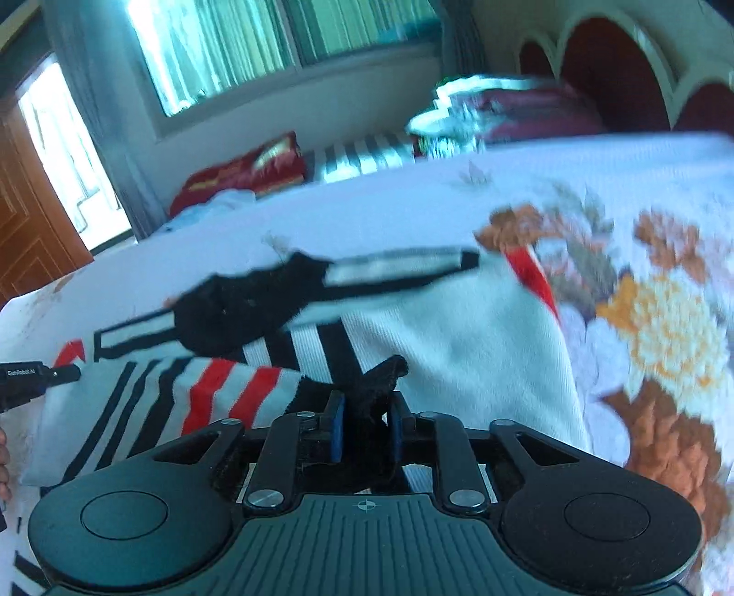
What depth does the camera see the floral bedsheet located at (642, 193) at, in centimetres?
About 27.4 cm.
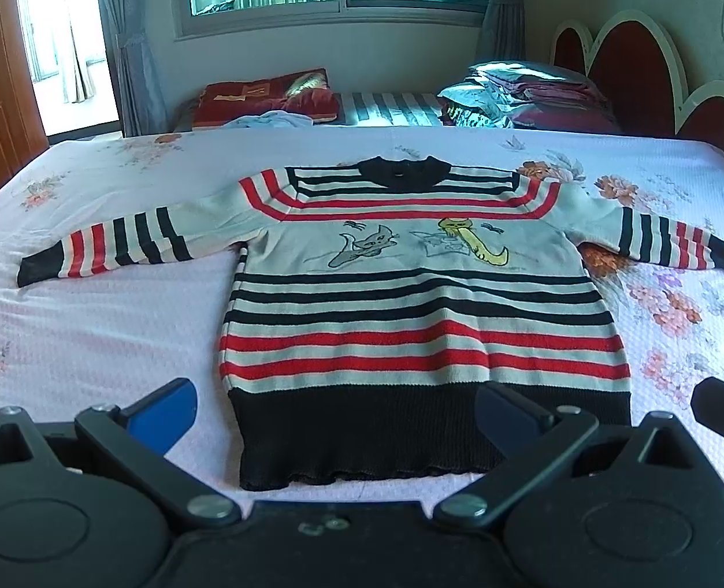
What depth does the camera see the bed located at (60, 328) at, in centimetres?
About 41.7 cm.
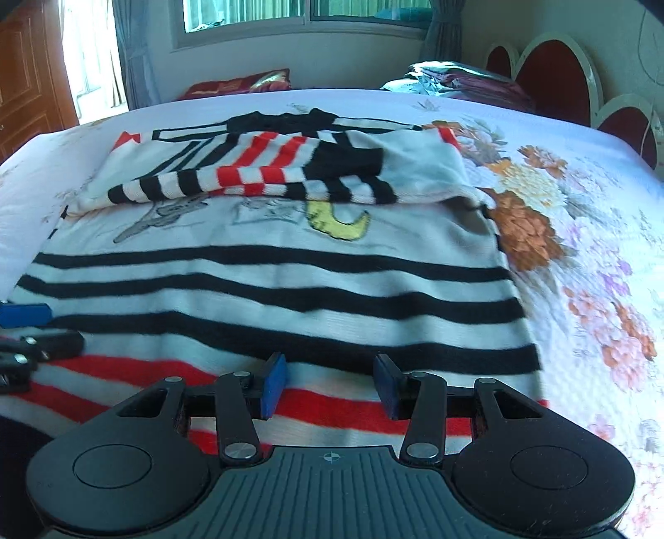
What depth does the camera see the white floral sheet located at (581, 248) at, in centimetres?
About 23.3 cm.
